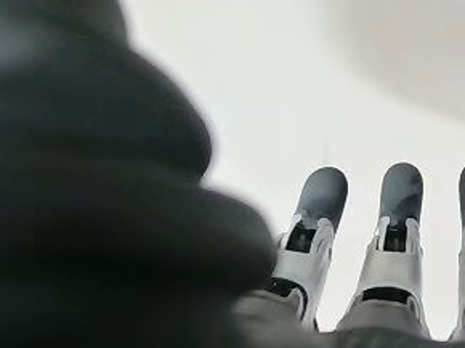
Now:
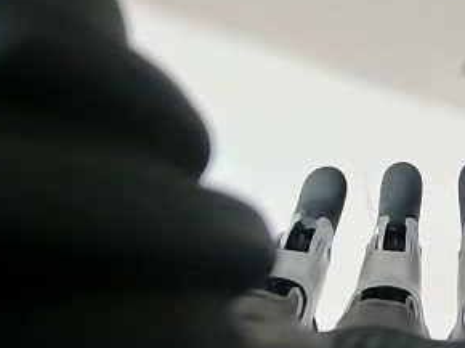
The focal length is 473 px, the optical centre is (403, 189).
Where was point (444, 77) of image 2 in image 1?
[423, 60]
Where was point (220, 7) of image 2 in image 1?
out of view
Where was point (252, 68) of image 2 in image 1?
[223, 30]
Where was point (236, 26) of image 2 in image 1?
out of view
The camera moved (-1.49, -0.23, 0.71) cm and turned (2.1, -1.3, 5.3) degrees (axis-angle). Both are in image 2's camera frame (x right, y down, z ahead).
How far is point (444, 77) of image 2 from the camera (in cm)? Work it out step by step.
Same point in image 1: (423, 60)
Lens distortion: small
Without the rotation = (423, 60) rotated by (-2.1, 1.3, -5.3) degrees = (422, 77)
Disparity in x = 422 − 444 = -22 px
Pixels from centre = 422 − 403 = 19 px
Depth = (focal length × move right − pixels from centre × move ahead) / disparity = (473 × (-1.49) − 19 × 0.71) / (-22) = (-704.77 − 13.49) / (-22) = -718.26 / (-22) = 32.6 cm
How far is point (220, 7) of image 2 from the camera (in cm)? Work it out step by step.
Same point in image 1: out of view, so can't triangulate
Estimated depth ≈ 20.0 cm
